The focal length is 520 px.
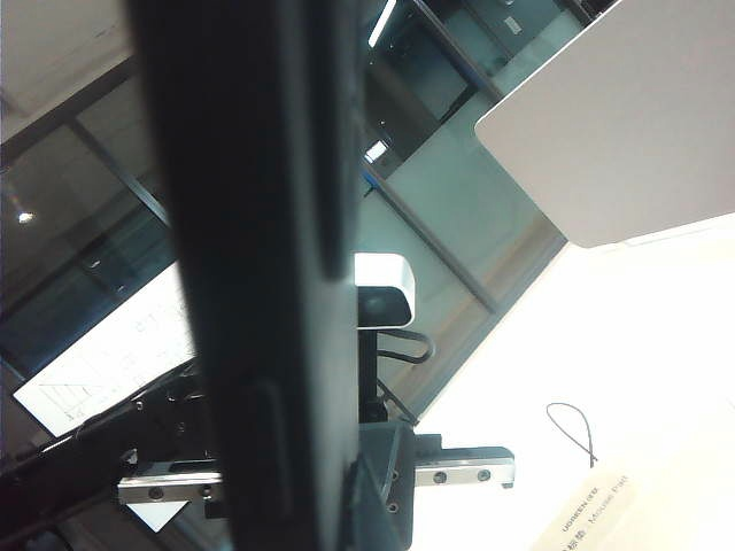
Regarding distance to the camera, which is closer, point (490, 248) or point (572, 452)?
point (572, 452)

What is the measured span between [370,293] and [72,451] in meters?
0.24

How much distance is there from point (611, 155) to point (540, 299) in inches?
13.05

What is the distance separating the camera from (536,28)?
3537 mm

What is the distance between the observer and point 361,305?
0.714 feet

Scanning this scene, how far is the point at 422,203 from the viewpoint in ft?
10.99

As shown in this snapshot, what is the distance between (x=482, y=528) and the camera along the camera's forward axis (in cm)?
62.1

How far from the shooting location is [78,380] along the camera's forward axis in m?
2.21

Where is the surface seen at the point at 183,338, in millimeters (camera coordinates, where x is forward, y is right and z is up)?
(2300, -839, -282)

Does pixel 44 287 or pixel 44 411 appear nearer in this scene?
pixel 44 411

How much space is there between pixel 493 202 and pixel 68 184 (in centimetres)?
251.9

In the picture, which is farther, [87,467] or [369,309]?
[87,467]

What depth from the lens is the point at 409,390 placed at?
10.454 feet

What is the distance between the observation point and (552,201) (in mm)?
984

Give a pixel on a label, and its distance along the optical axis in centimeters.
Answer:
(592, 505), 43.6 centimeters

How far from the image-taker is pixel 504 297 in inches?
132.59

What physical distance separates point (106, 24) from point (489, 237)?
239.4 cm

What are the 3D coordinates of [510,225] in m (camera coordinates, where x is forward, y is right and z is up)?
(3.421, 0.892, 0.317)
